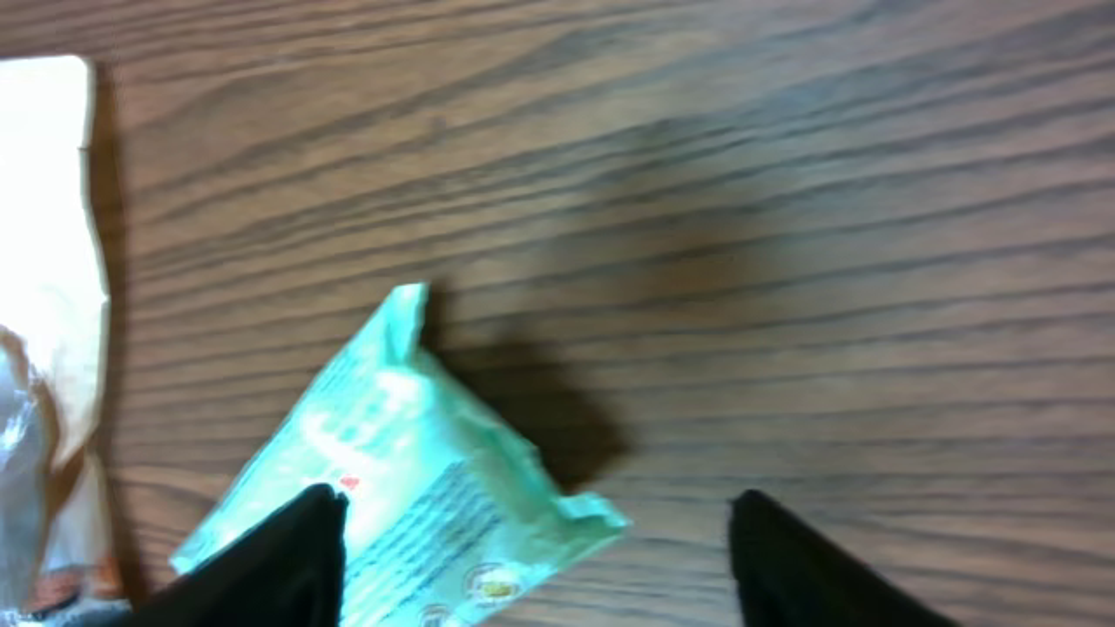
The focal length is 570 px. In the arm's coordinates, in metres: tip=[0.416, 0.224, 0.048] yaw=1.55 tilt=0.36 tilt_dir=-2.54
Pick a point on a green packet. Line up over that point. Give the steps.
Green packet: pixel (466, 530)
Where the gripper would land: (597, 416)
Offset right in the picture ≈ -0.026 m
Offset up in the picture ≈ -0.020 m
Picture right, in the arm's axes = (cos(yaw), sin(yaw)) = (cos(1.55), sin(1.55)) = (0.021, 1.000)
Picture up, in the arm's axes = (-sin(yaw), cos(yaw)) = (-1.000, 0.021)
Move = offset right × picture right + offset up × picture up = -0.026 × (0.021, 1.000) + (-0.020) × (-1.000, 0.021) = (0.019, -0.026) m
Target = tip + move = (0.416, 0.224) + (0.019, -0.026) = (0.435, 0.198) m
Distance to move = √(0.019² + (-0.026)²) = 0.032 m
Lined up before the move (within 0.02 m)? 0.032 ≥ 0.02, so no
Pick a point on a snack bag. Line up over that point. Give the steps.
Snack bag: pixel (60, 589)
Where the gripper would land: (597, 416)
Offset right in the picture ≈ -0.160 m
Offset up in the picture ≈ -0.061 m
Picture right, in the arm's axes = (cos(yaw), sin(yaw)) = (cos(1.55), sin(1.55)) = (0.021, 1.000)
Picture up, in the arm's axes = (-sin(yaw), cos(yaw)) = (-1.000, 0.021)
Move = offset right × picture right + offset up × picture up = -0.160 × (0.021, 1.000) + (-0.061) × (-1.000, 0.021) = (0.058, -0.161) m
Target = tip + move = (0.416, 0.224) + (0.058, -0.161) = (0.474, 0.063) m
Distance to move = √(0.058² + (-0.161)²) = 0.171 m
Lined up before the move (within 0.02 m)? 0.171 ≥ 0.02, so no
